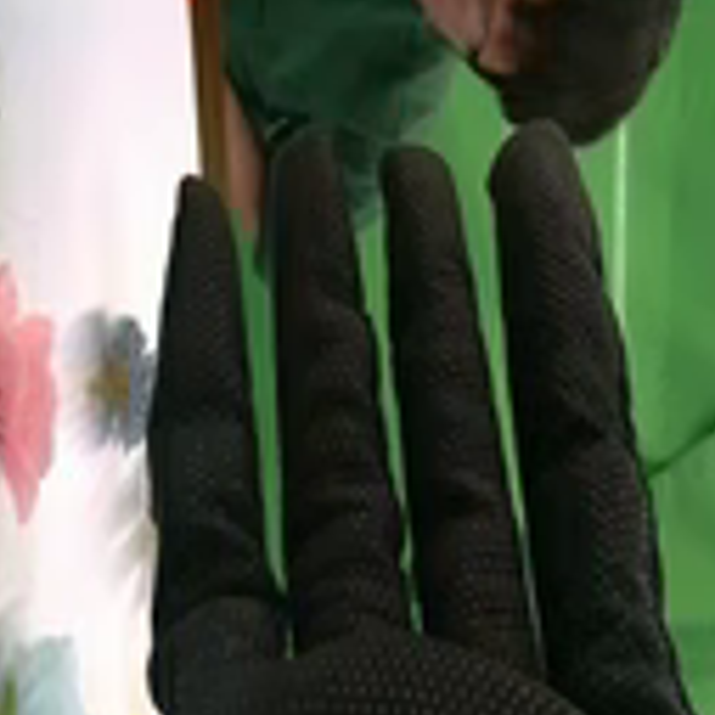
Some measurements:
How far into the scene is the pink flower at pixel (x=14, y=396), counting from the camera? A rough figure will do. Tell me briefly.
The pink flower at pixel (x=14, y=396) has a depth from the camera of 22 cm.
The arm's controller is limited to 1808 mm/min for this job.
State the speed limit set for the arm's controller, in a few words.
1808 mm/min
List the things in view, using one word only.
Glove, flowers
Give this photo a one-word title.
Handwear
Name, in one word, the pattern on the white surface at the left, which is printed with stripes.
Floral
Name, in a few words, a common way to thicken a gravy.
Whisk in a cornstarch slurry
